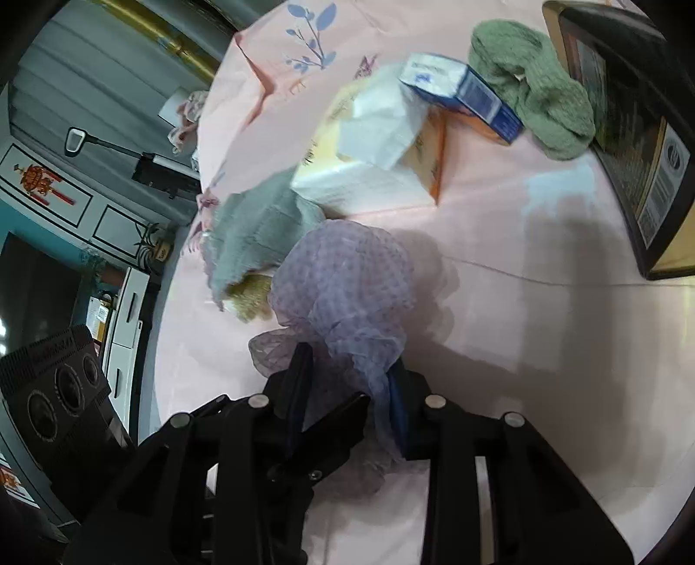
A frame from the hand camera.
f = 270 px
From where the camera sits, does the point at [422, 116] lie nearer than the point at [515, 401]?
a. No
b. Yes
a.
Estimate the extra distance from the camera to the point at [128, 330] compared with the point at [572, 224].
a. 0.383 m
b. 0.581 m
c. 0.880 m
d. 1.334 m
d.
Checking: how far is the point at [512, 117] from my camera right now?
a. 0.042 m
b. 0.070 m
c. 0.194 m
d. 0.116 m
d.
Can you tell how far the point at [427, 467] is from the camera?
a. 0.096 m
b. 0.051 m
a.
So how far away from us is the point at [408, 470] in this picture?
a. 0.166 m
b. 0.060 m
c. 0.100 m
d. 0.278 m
c.
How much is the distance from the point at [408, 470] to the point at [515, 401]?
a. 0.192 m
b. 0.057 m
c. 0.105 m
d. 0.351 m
b.
